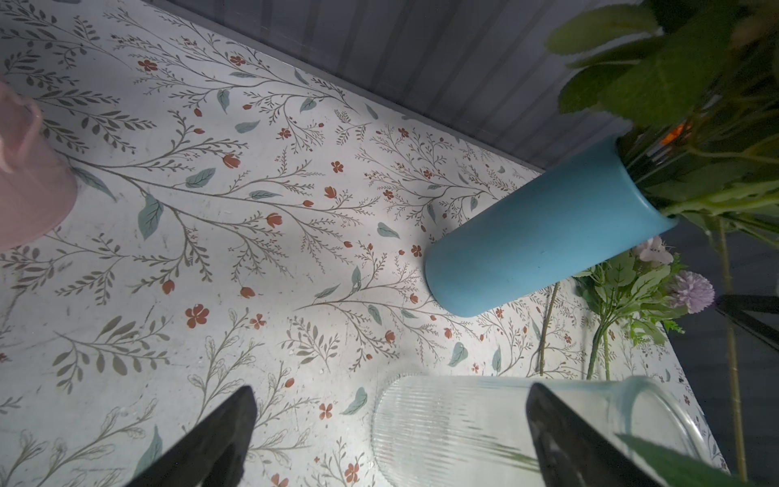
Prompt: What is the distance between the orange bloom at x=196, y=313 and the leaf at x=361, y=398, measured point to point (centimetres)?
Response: Approximately 15.7 cm.

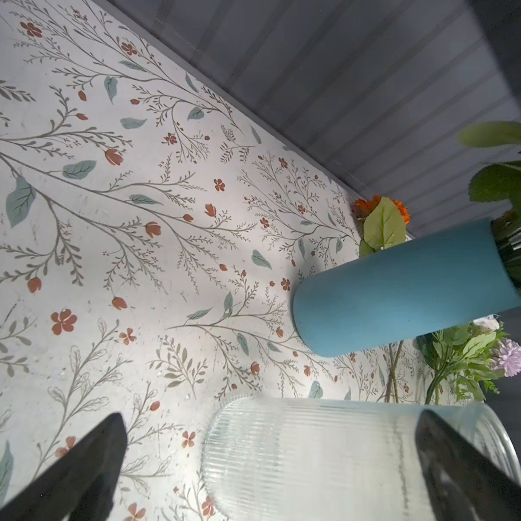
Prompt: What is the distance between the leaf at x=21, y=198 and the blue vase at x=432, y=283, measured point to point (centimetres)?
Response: Approximately 33.1 cm.

